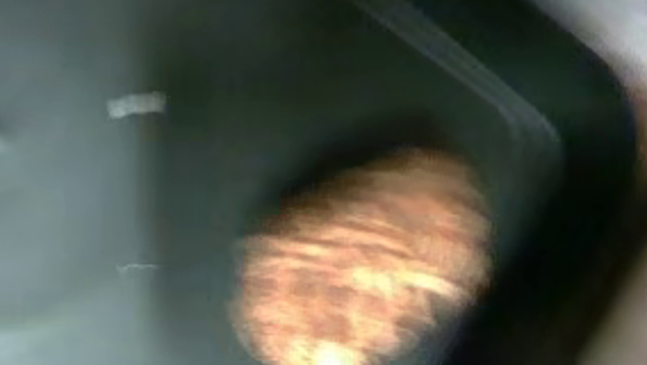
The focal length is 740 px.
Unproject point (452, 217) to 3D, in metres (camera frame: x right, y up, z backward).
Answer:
(0.031, -0.008, -0.174)

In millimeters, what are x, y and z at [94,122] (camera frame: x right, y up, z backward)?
(-52, 14, -171)

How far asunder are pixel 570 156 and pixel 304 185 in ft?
0.242

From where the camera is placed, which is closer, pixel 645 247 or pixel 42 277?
pixel 42 277

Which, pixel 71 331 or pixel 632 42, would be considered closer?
pixel 71 331

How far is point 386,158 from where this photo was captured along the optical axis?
18.6 centimetres

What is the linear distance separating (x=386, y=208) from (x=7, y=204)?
0.084 metres

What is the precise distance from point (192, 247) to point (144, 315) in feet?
0.064

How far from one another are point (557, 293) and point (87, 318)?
12.4 centimetres

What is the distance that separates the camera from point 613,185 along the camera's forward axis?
198mm

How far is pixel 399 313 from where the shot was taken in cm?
17.3

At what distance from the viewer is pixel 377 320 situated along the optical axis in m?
0.172

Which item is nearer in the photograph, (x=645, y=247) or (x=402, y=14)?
(x=402, y=14)

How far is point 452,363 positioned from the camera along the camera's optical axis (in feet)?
0.651

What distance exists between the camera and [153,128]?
0.175 metres

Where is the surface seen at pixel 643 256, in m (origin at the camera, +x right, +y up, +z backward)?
(0.095, -0.022, -0.214)

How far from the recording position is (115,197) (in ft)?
0.569

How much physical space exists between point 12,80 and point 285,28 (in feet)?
0.207

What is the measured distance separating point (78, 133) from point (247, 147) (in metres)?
0.039

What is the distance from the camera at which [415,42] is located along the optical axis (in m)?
0.189

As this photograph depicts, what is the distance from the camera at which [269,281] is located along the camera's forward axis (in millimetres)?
169
